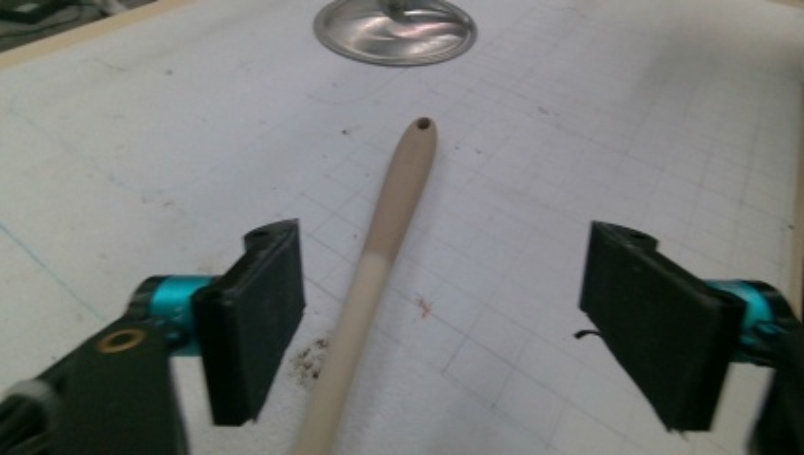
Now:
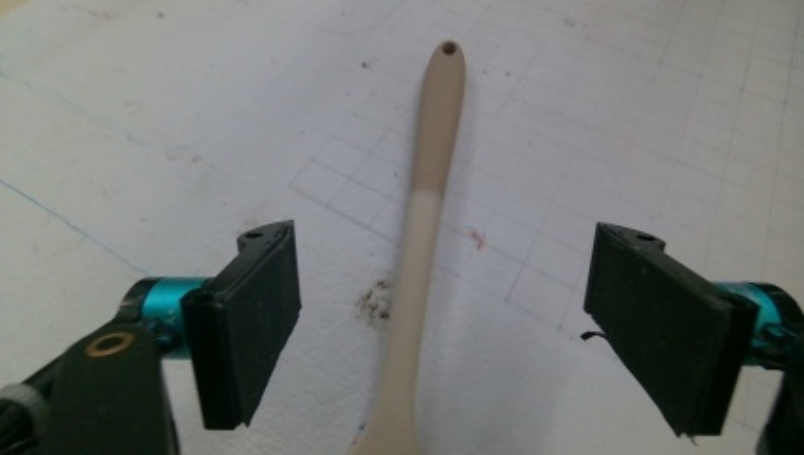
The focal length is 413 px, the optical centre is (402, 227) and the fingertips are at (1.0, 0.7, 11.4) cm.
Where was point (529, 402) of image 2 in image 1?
out of view
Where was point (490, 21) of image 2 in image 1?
[468, 103]
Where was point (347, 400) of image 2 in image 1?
out of view
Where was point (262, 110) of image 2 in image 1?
[241, 164]
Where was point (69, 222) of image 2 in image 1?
[31, 252]
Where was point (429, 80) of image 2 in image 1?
[400, 150]
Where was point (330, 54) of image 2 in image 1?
[316, 119]
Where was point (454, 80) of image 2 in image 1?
[423, 152]
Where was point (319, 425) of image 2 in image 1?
out of view
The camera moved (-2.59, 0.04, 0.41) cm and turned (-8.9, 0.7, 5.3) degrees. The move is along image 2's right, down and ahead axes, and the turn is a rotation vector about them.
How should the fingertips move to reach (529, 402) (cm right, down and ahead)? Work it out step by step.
In image 1: out of view, so can't triangulate
Depth by eye ~ 15.8 cm
Right of the camera = (x - centre x) * depth / focal length = (529 - 402) * 15.8 / 413 = 4.9 cm
Down from the camera = (y - centre y) * depth / focal length = (402 - 227) * 15.8 / 413 = 6.7 cm
Offset = (right, down, depth) - fingertips = (4.9, 6.7, 15.8) - (1.0, 0.7, 11.4) = (3.9, 6.0, 4.4) cm
Between the fingers? no
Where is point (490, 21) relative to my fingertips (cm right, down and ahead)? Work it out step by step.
In image 1: (468, 103)
Lens distortion: small
Without the rotation = (468, 103) rotated by (8.9, -0.7, -5.3) degrees = (451, 24)
Parallax in x = 451 - 490 = -39 px
Pixels from centre = 451 - 402 = 49 px
Depth = (focal length * move right - pixels from centre * move ahead) / parallax = (413 * (-2.59) - 49 * 0.41) / (-39) = (-1069.67 - 20.09) / (-39) = -1089.76 / (-39) = 27.9 cm
Right of the camera = (x - centre x) * depth / focal length = (490 - 402) * 27.9 / 413 = 5.9 cm
Down from the camera = (y - centre y) * depth / focal length = (21 - 227) * 27.9 / 413 = -13.9 cm
Offset = (right, down, depth) - fingertips = (5.9, -13.9, 27.9) - (1.0, 0.7, 11.4) = (4.9, -14.6, 16.5) cm
Between the fingers? no
